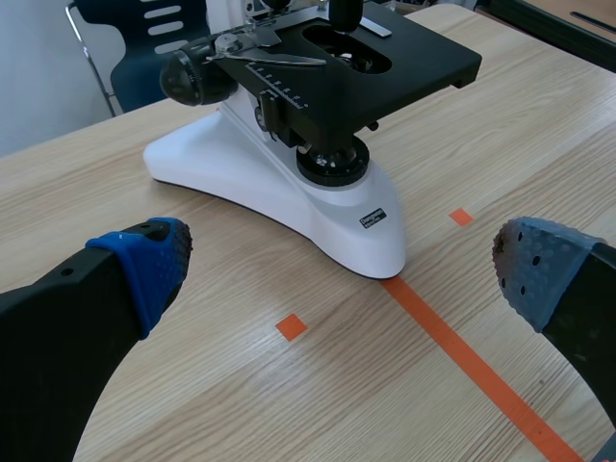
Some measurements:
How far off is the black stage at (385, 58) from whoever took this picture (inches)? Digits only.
10.0
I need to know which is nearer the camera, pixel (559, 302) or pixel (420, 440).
pixel (559, 302)
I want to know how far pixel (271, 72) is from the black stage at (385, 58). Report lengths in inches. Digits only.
3.1
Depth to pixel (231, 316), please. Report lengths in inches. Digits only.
13.1
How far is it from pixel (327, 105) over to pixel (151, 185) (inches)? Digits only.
11.1
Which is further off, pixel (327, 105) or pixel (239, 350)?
pixel (239, 350)
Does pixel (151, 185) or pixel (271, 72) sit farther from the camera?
pixel (151, 185)
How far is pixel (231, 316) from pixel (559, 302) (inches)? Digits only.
11.0
